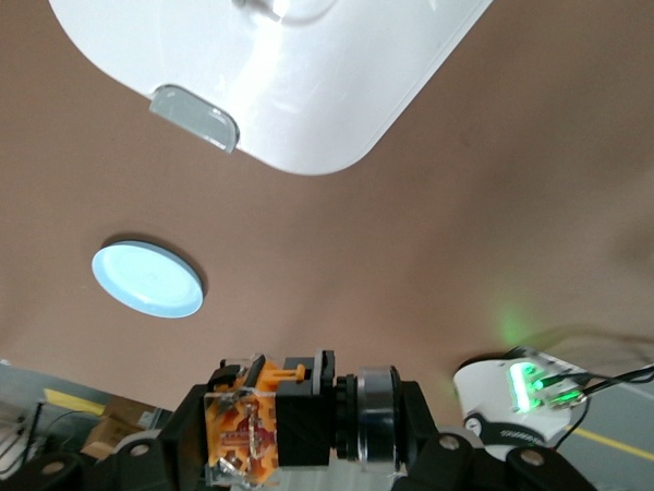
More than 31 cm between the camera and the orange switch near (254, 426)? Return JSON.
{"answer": false}
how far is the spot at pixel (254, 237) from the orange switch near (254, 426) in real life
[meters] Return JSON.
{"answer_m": 0.497}
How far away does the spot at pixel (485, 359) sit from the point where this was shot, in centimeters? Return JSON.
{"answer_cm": 75.9}
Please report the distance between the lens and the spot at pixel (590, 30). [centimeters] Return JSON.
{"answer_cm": 36.6}
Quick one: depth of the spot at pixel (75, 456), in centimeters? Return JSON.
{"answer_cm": 10.8}
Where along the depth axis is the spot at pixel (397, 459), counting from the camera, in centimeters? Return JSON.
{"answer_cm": 13.2}
